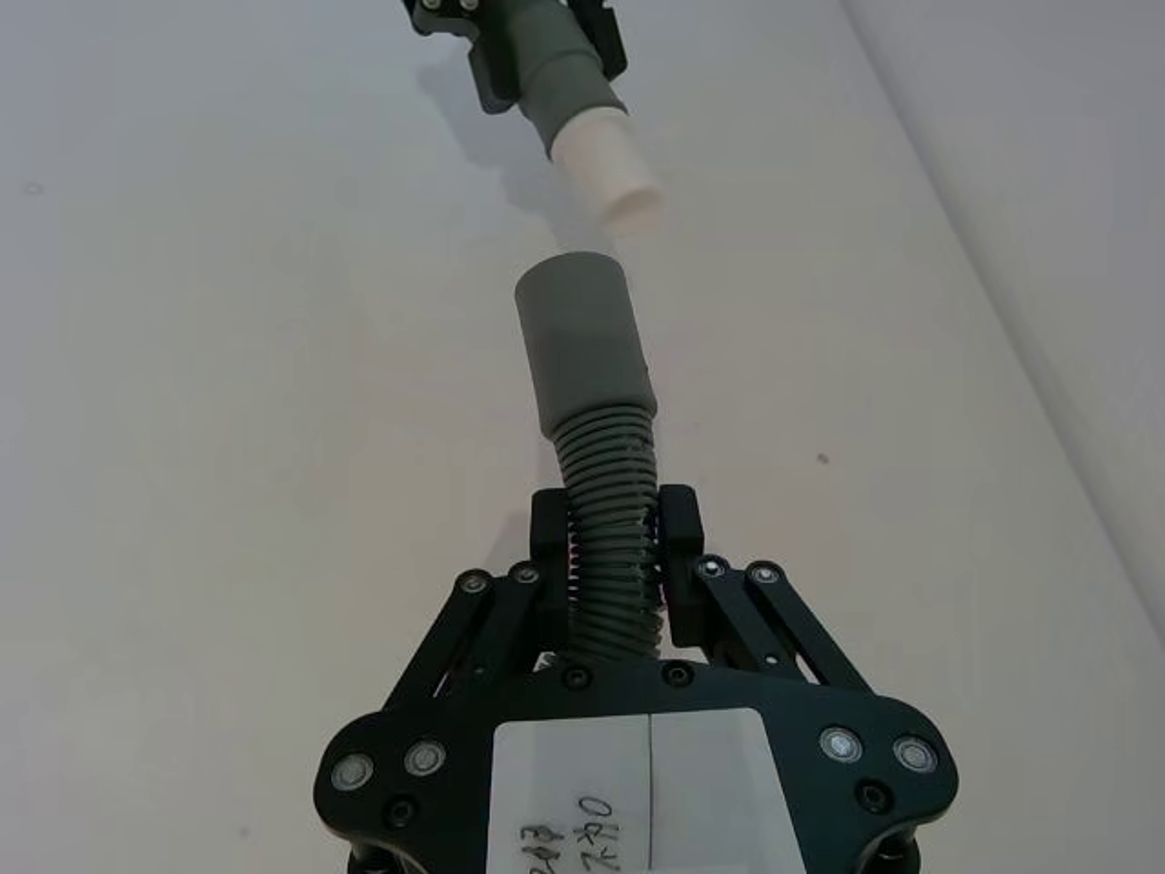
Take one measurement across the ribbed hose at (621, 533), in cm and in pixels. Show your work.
Physical size ≈ 1.8 cm
Opposite edges: (572, 535), (652, 532)
Apparent size = sqrt((652 - 572)^2 + (535 - 532)^2) = 80 px
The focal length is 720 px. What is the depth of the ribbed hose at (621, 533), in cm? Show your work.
Depth = focal length * physical size / apparent size = 720 * 1.8 / 80 = 16.2 cm
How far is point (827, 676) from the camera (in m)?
0.13
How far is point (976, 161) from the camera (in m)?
0.42
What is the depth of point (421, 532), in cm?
25.1
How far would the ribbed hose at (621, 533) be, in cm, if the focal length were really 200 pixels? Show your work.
Depth = focal length * physical size / apparent size = 200 * 1.8 / 80 = 4.5 cm
